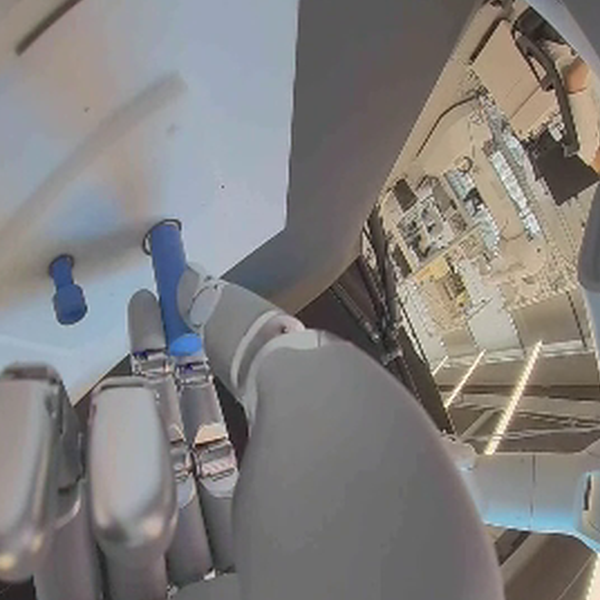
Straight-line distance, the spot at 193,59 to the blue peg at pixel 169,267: 0.071 m.
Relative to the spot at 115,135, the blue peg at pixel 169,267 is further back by 0.041 m.
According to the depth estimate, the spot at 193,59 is 0.091 m from the camera.
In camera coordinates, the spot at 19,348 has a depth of 0.109 m.
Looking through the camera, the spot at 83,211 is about 0.097 m away.
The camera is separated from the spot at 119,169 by 0.098 m.
